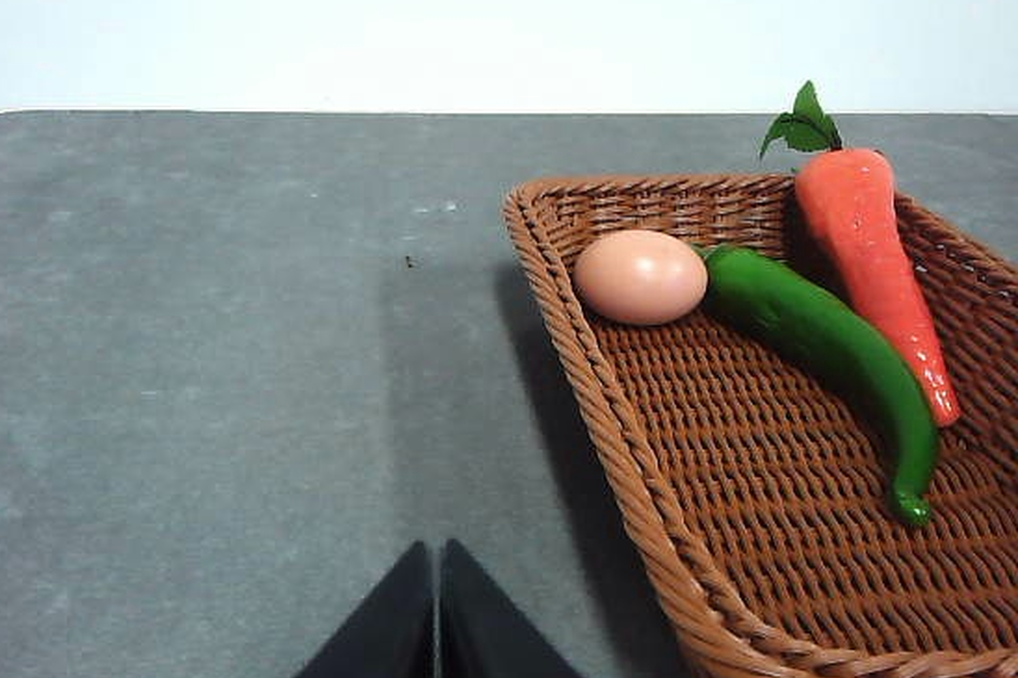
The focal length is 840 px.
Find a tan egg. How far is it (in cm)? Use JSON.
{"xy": [641, 273], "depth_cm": 37.9}
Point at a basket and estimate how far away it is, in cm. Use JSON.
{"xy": [758, 528], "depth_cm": 28.6}
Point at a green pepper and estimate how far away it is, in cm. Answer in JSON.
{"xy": [833, 352], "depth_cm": 34.7}
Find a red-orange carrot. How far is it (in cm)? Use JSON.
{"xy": [872, 266], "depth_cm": 36.6}
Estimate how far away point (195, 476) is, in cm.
31.9
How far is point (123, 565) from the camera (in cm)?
28.1
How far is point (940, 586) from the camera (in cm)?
26.7
